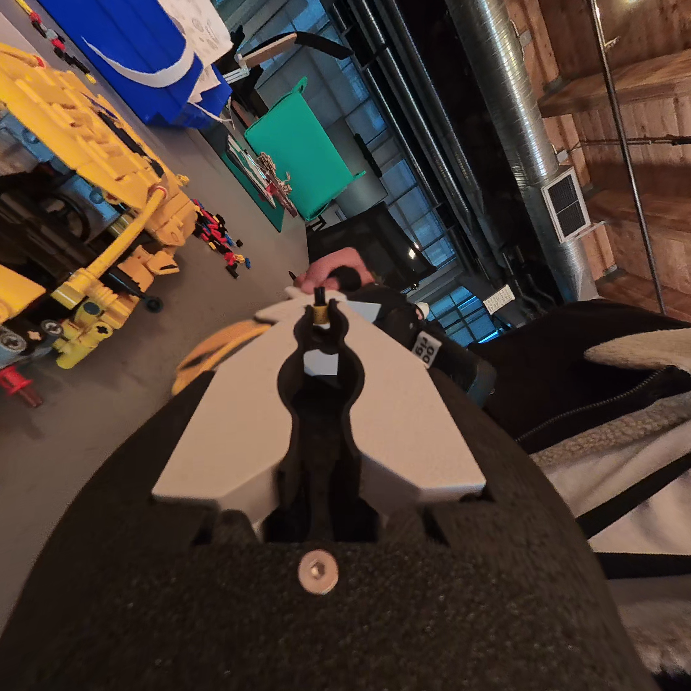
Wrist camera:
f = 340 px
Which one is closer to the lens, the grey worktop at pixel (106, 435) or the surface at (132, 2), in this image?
grey worktop at pixel (106, 435)
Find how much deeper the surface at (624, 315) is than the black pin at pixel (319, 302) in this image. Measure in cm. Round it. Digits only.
25
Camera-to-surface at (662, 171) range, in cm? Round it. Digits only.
325
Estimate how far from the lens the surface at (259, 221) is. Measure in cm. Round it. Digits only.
64
